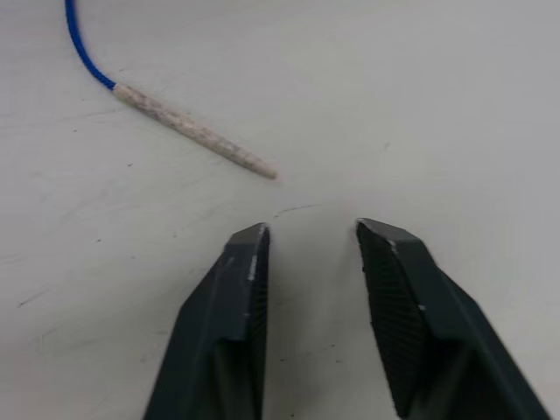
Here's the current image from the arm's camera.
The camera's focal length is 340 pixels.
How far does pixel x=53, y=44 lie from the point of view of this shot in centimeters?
9.9
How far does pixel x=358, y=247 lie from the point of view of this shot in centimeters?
10.4
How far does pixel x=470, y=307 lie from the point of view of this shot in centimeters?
6.3
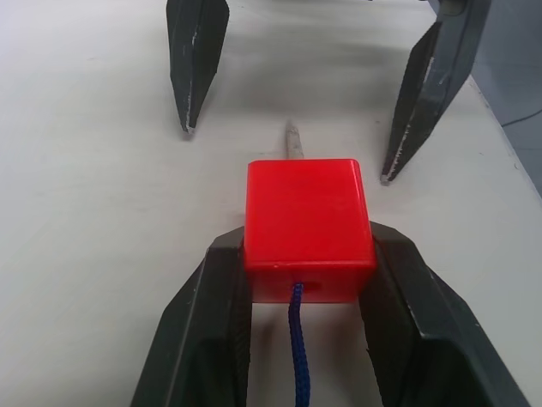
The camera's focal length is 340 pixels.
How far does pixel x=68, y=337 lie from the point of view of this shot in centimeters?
9.4
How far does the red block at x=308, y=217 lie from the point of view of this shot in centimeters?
7.8
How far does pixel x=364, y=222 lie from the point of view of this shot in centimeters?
7.7
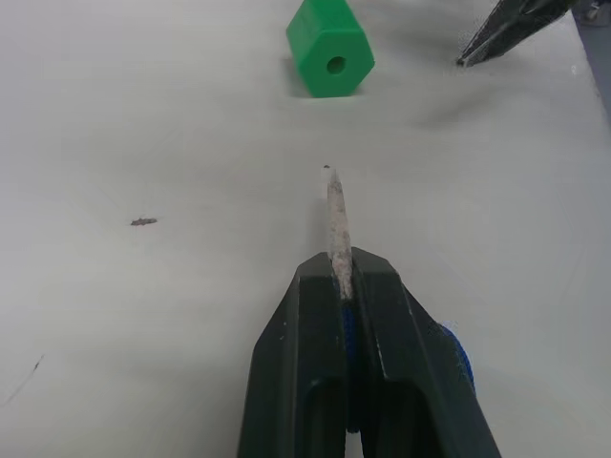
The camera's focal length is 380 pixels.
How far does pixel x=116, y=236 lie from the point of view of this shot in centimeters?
12.2
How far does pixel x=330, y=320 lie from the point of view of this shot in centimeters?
6.4
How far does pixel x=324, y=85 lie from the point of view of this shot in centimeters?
16.5
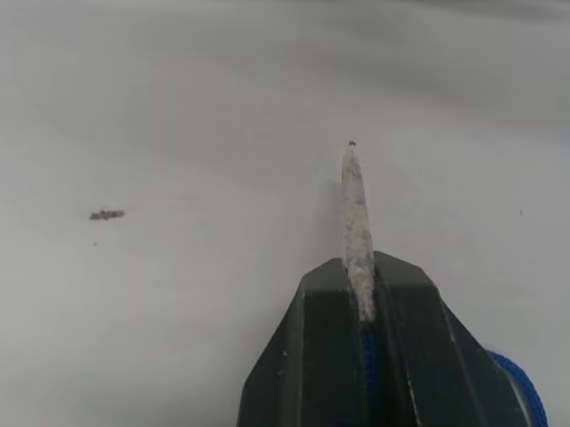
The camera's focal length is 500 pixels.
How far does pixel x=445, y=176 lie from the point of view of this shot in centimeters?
14.0
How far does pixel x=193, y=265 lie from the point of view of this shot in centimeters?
12.2
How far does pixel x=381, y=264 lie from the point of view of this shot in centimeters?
8.4
